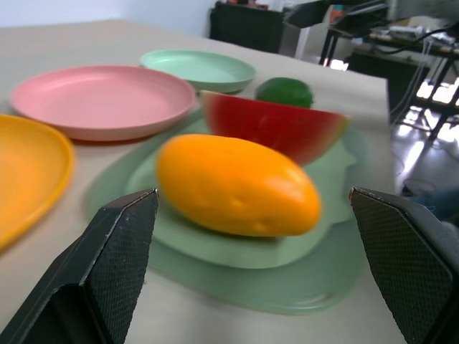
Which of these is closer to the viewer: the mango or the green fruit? The mango.
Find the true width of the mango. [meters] ~0.058 meters.
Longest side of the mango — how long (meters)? ~0.096 meters.
